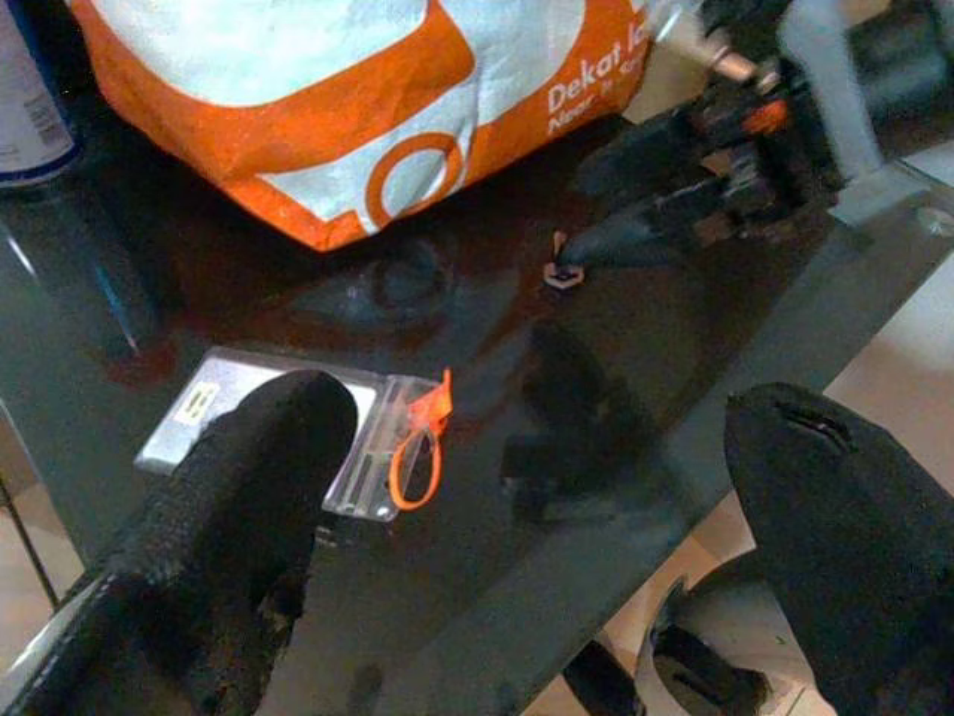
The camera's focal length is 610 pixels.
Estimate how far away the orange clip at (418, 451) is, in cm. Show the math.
Actual size: about 4.7 cm
Opposite edges: (408, 510), (429, 392)
Size in the image = sqrt((429 - 408)^2 + (510 - 392)^2) = 120 px
Distance from the camera = focal length * actual size / size in the image = 610 * 4.7 / 120 = 23.9 cm
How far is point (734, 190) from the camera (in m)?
0.201
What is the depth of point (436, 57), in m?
0.258
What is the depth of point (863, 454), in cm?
7.3
